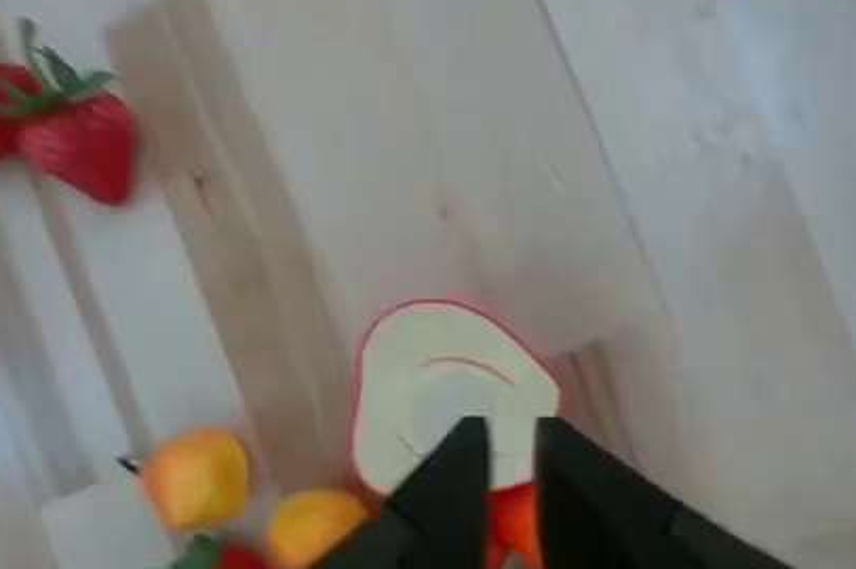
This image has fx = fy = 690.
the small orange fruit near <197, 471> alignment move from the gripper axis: 3.3 inches to the left / 2.1 inches down
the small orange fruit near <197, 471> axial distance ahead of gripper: 3.1 inches
